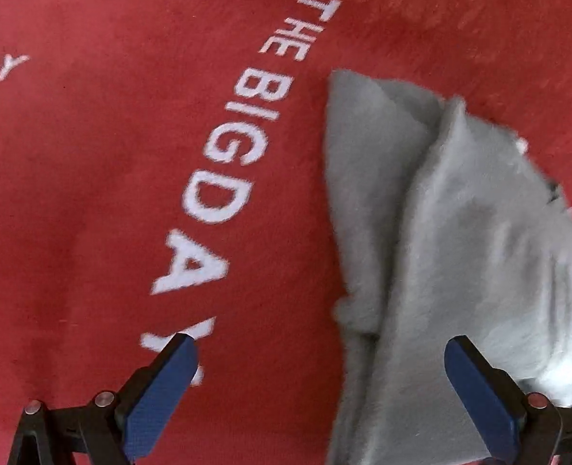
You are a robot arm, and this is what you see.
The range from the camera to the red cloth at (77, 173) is 13.4 centimetres.
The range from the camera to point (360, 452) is 11.5 centimetres.
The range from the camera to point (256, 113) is 16.6 centimetres.
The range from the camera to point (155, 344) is 12.4 centimetres.
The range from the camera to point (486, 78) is 18.4 centimetres.
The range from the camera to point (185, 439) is 11.5 centimetres.
